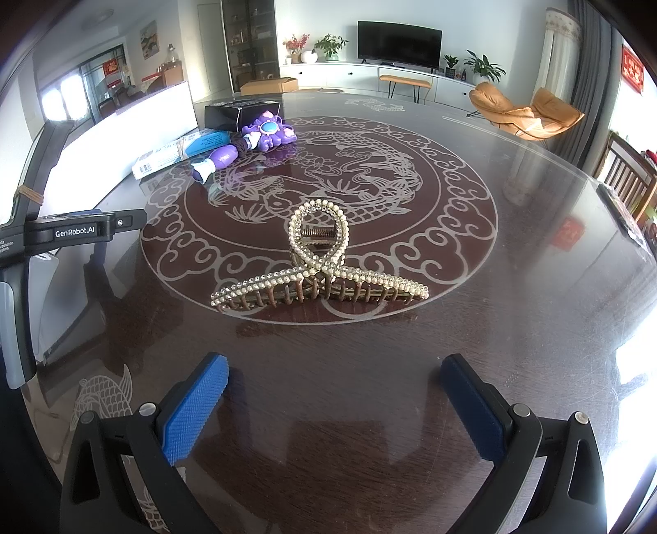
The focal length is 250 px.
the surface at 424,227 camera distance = 171 millimeters
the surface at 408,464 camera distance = 85 millimeters
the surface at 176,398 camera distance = 68 millimeters
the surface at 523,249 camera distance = 160 millimeters
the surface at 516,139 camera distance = 344 millimeters
